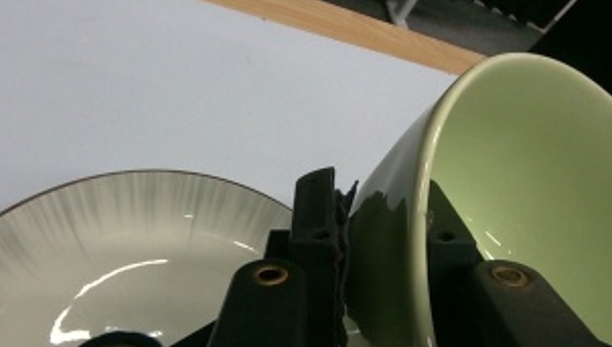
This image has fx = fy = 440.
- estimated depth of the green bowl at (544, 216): 18 cm
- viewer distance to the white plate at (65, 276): 18 cm
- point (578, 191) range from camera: 17 cm
